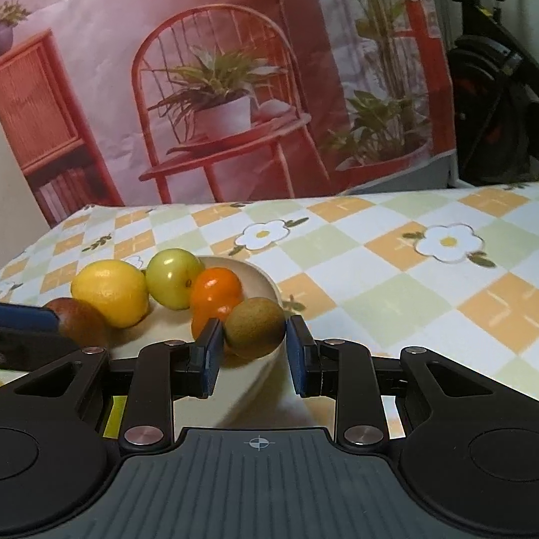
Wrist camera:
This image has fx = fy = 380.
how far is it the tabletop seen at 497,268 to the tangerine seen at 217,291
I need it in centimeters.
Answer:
20.0cm
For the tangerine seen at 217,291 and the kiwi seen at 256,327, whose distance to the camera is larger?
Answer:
the tangerine
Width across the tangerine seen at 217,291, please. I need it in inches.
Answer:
1.4in
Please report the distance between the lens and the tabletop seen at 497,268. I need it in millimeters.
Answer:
223mm
